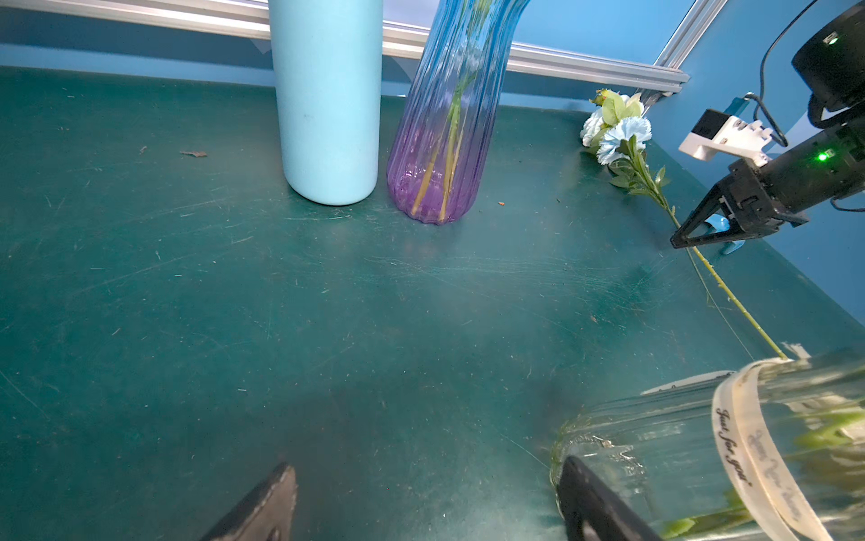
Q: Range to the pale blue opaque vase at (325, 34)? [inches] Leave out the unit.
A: 8.1
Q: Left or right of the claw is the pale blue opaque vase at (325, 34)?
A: left
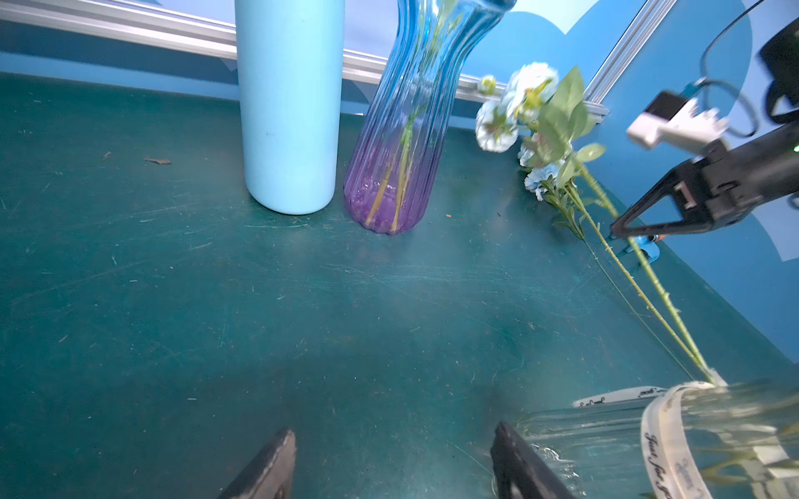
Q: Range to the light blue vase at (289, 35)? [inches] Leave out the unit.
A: 7.6
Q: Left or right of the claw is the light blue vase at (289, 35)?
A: left
